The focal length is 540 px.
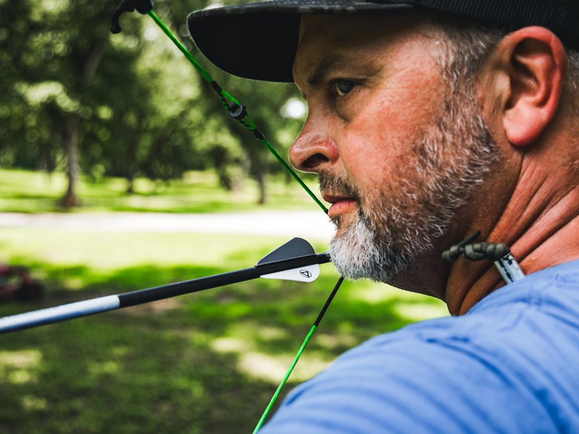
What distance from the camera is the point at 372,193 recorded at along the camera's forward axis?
41.2 inches

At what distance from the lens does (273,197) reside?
118ft

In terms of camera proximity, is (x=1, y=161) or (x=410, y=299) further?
(x=1, y=161)

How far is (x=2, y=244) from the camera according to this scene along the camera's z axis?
1373cm

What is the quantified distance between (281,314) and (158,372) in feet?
7.83

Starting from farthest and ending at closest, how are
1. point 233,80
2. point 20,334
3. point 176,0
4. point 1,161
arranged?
point 1,161
point 233,80
point 176,0
point 20,334

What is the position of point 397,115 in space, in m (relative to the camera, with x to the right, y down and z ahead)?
(0.20, -0.19, 1.00)

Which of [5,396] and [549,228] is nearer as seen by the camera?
[549,228]

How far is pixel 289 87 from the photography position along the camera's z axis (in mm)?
25923

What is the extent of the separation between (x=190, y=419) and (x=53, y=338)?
2969mm

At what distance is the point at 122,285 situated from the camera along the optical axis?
9655 mm

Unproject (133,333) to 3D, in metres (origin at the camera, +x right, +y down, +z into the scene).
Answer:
(-1.97, 1.48, 6.93)

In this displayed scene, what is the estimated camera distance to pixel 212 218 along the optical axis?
70.3ft

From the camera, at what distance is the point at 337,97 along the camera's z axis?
1105mm

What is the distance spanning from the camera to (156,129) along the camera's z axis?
38939 millimetres

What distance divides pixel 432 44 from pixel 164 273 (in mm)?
10268

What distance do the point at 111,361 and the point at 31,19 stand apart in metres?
16.2

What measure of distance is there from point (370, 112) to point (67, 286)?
9562 mm

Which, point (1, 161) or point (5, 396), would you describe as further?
point (1, 161)

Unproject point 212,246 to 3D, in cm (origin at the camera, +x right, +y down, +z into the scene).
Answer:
(-196, 76, 1398)

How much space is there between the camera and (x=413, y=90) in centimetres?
98

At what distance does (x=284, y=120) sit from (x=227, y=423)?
27269mm

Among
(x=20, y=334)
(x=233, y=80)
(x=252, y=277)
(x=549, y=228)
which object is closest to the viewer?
(x=549, y=228)
